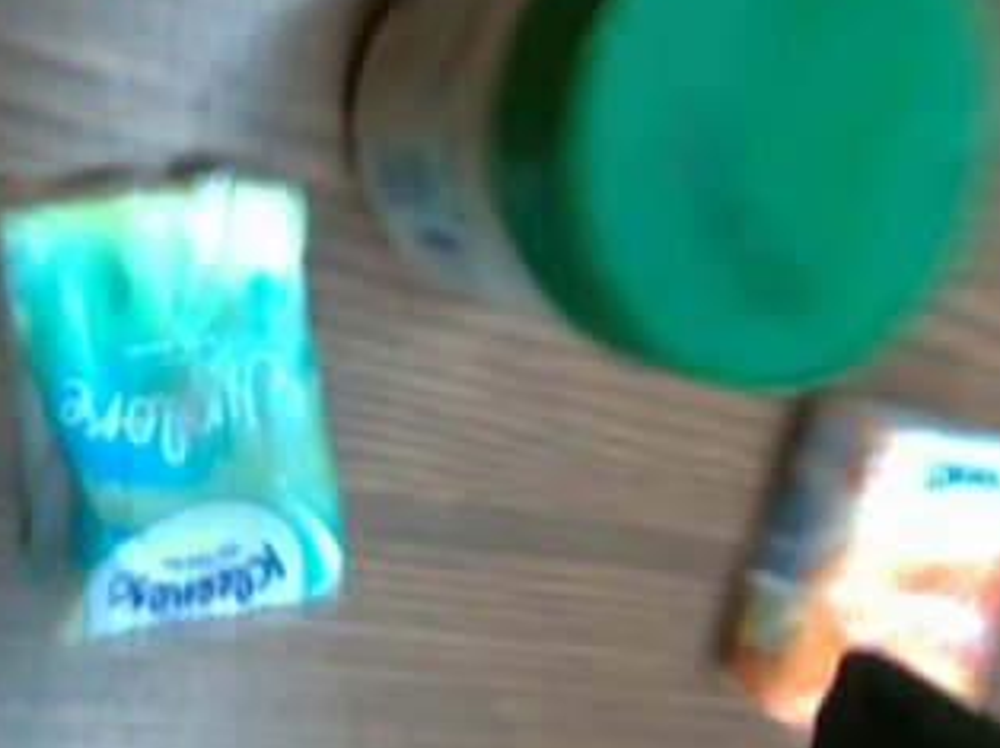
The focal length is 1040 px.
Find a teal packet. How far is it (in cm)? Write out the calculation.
Position in the image: (186, 529)
Endpoints: (144, 177), (195, 619)
Size in the image = sqrt((195 - 144)**2 + (619 - 177)**2) = 445 px
True size ~ 7.3 cm
Depth = focal length * true size / size in the image = 1040 * 7.3 / 445 = 17.1 cm
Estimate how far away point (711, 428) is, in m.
0.24
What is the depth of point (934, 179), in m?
0.14
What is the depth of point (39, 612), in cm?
19.2
